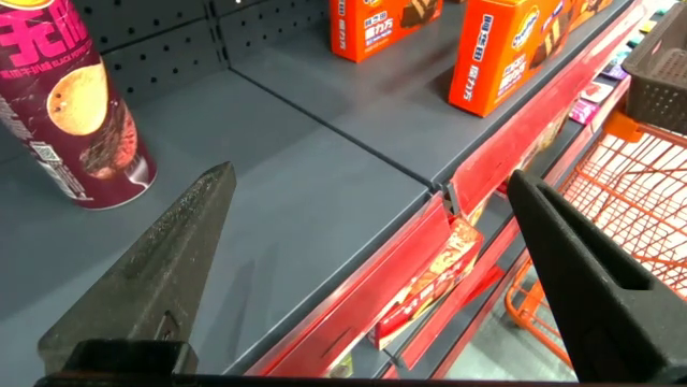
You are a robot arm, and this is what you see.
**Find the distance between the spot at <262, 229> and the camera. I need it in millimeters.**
242mm

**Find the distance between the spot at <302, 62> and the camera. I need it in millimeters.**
398mm

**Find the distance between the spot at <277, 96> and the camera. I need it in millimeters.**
356mm

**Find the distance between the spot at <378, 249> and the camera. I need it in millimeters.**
239mm

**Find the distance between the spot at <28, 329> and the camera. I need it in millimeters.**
198mm

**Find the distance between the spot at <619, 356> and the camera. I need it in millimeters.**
73mm

